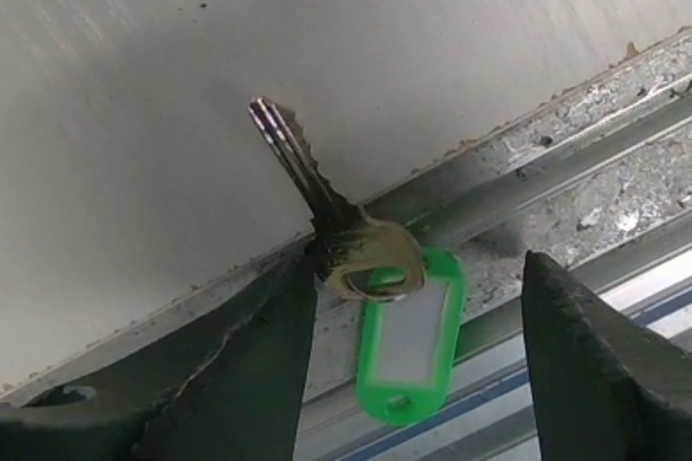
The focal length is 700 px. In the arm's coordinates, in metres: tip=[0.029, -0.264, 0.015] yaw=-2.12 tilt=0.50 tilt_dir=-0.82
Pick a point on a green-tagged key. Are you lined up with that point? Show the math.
Green-tagged key: at (410, 334)
Where the gripper would land: (421, 264)
Gap right in the picture ≈ -0.002 m
Gap up in the picture ≈ -0.020 m
Picture right, in the arm's axes = (cos(yaw), sin(yaw)) = (cos(-2.12), sin(-2.12)) = (-0.522, -0.853)
Picture up, in the arm's axes = (-sin(yaw), cos(yaw)) = (0.853, -0.522)
Move = gap right · picture right + gap up · picture up = -0.002 · (-0.522, -0.853) + (-0.020) · (0.853, -0.522) = (-0.016, 0.012) m
New position = tip + move = (0.029, -0.264) + (-0.016, 0.012) = (0.013, -0.252) m
Length of the move = √((-0.016)² + 0.012²) = 0.02000 m
Lined up (within 0.02 m)? 0.02000 ≥ 0.02, so no
